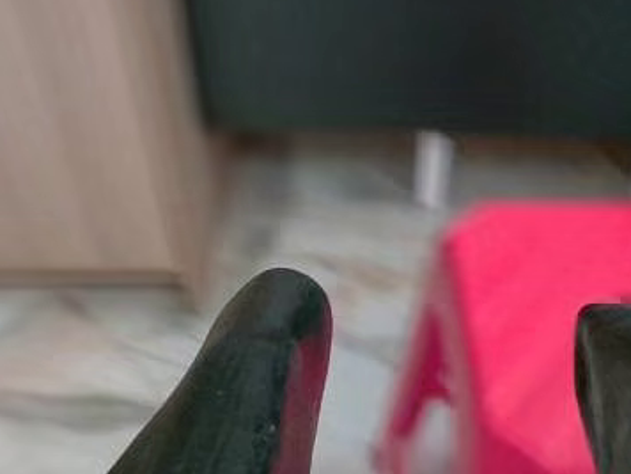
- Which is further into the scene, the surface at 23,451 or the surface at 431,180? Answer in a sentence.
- Between the surface at 23,451 and the surface at 431,180, the greater distance from the camera belongs to the surface at 431,180.
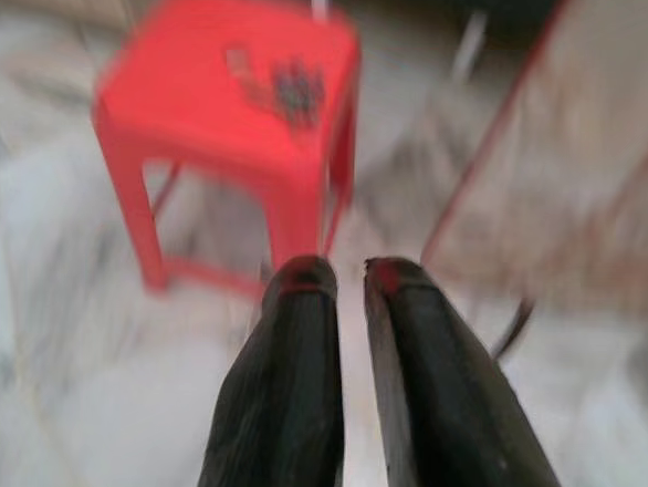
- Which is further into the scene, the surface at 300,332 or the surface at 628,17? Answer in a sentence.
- Between the surface at 300,332 and the surface at 628,17, the greater distance from the camera belongs to the surface at 628,17.
